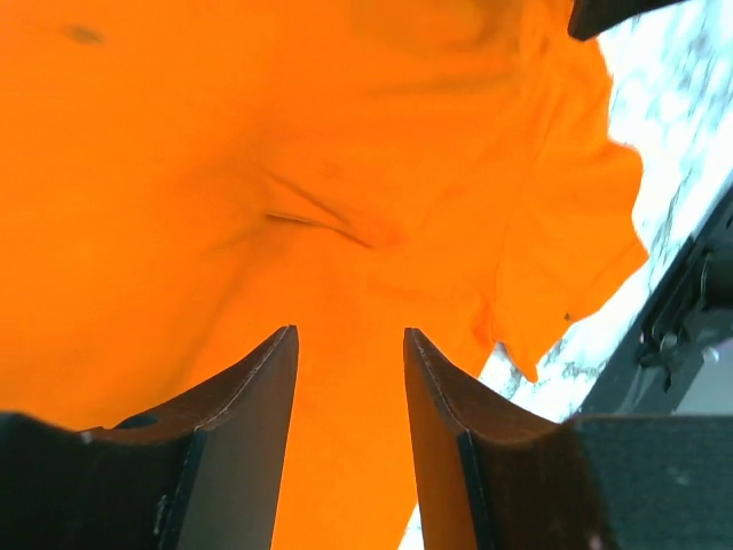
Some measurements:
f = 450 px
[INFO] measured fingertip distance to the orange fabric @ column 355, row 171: 10 centimeters
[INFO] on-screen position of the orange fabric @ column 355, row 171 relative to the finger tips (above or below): above
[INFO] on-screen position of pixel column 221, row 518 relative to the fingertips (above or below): below
